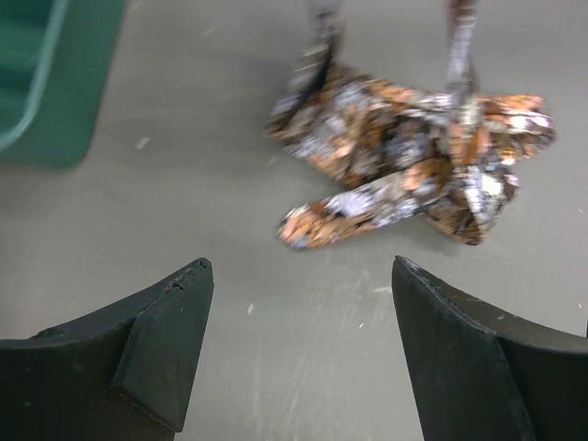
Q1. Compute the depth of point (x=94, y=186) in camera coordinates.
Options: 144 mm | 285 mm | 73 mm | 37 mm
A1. 285 mm

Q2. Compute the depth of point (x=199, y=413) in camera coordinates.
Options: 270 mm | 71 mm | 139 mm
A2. 270 mm

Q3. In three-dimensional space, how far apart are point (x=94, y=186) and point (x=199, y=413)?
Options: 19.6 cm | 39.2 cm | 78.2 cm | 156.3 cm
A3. 19.6 cm

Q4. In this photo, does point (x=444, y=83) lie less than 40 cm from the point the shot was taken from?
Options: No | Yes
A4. Yes

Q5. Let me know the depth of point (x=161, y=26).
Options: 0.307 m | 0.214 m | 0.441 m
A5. 0.307 m

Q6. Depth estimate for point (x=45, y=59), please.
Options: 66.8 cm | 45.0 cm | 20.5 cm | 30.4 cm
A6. 20.5 cm

